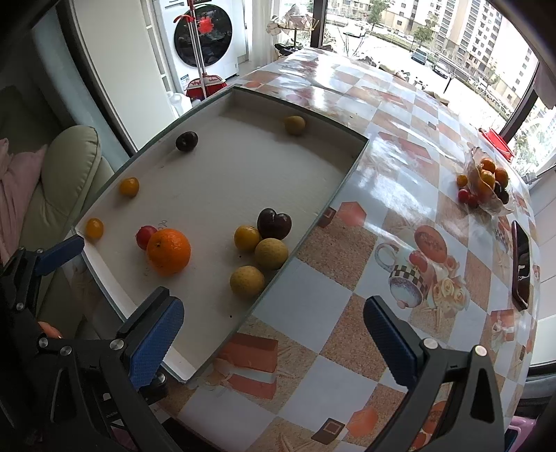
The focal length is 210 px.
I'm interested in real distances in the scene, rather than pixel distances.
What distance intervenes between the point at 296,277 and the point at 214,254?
0.074 meters

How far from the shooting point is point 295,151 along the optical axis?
235 mm

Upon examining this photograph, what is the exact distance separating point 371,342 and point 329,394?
0.185ft

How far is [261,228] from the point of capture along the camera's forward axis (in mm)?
176

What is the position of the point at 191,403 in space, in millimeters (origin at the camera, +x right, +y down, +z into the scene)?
(-68, 139, 131)

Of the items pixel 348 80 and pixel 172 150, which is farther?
pixel 348 80

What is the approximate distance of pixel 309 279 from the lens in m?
0.179

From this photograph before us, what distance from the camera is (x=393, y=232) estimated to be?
197mm

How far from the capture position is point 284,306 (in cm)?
16.9

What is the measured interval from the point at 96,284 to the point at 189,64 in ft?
4.580

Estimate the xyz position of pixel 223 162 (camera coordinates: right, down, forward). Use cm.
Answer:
(-5.5, -8.5, 22.7)

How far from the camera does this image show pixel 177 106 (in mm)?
924

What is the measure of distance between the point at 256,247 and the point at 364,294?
10.4 centimetres

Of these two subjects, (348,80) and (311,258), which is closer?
(311,258)

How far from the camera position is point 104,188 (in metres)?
0.182

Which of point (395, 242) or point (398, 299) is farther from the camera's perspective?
point (395, 242)

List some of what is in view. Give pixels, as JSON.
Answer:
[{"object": "dark phone", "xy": [520, 264]}, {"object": "clear glass dish", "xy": [500, 208]}]

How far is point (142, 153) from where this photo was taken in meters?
0.204
